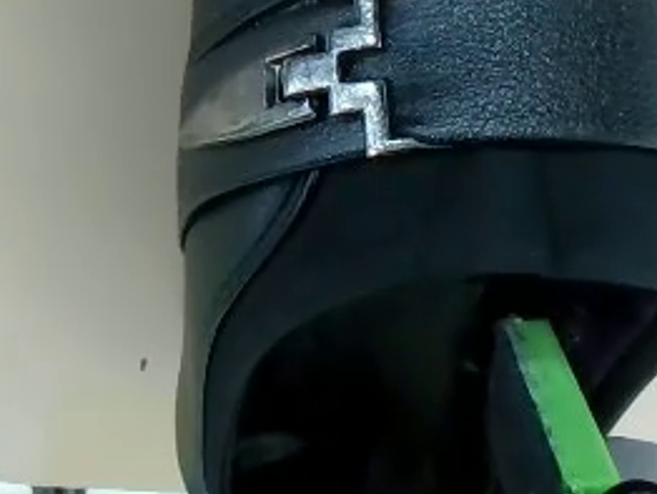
Quick one: depth of the spot at x=216, y=221, in m? Answer: Approximately 0.123 m.
How far away does the spot at x=282, y=94 sit from the point where this was shot, in m? Answer: Approximately 0.117 m.
whats closer to the camera the spot at x=136, y=101 or the spot at x=221, y=99 Answer: The spot at x=221, y=99.
Pick the farther one: the spot at x=234, y=379 or the spot at x=84, y=402. Answer: The spot at x=84, y=402.
Report the depth value at the spot at x=578, y=23. In m, please. Answer: Approximately 0.109 m.
Straight-line distance, the spot at x=221, y=99 to the spot at x=216, y=221, in m? Answer: Approximately 0.017 m.
I'm wondering how far the spot at x=136, y=101 is from the spot at x=282, y=94. In m, please. Answer: Approximately 0.080 m.
